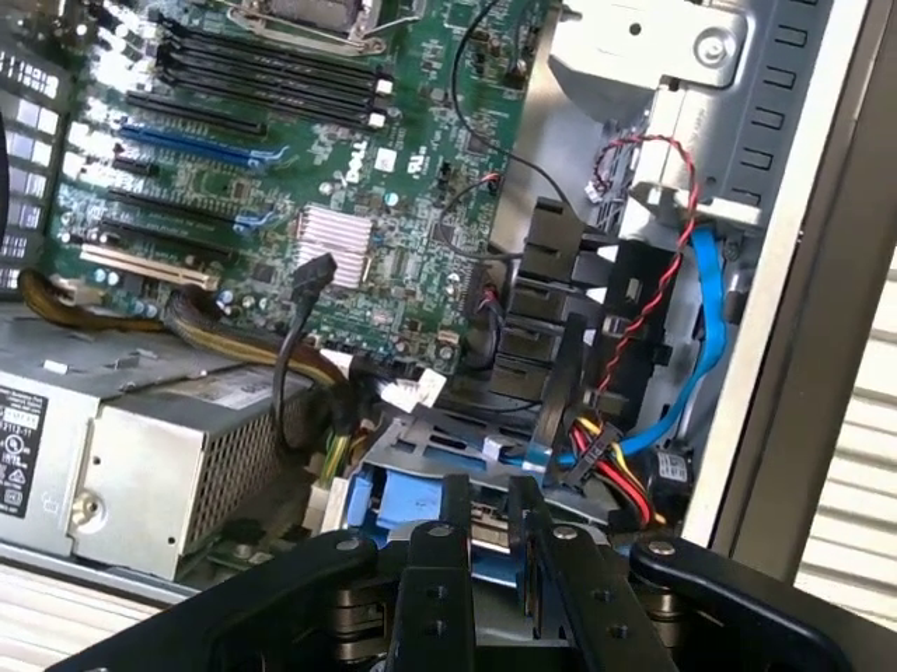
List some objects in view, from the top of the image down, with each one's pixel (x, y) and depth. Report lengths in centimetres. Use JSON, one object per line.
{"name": "black memory slot", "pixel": [175, 28], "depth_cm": 34.6}
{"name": "black memory slot", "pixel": [210, 53], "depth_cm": 34.8}
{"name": "black memory slot", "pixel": [230, 74], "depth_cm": 34.9}
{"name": "black memory slot", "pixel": [202, 84], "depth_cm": 35.0}
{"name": "black memory slot", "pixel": [146, 101], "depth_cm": 35.3}
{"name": "green motherboard", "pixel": [213, 154], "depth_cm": 35.0}
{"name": "black memory slot", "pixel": [136, 167], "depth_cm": 35.5}
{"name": "black memory slot", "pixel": [187, 212], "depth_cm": 35.4}
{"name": "silver heatsink", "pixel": [321, 230], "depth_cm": 34.5}
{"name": "blue cable", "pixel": [702, 241], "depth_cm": 21.5}
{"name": "black memory slot", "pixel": [220, 252], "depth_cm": 34.9}
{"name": "black cable connector", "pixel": [311, 279], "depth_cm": 29.3}
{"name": "black cable connector", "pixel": [610, 434], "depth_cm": 17.4}
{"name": "metal power supply", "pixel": [118, 450], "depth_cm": 21.4}

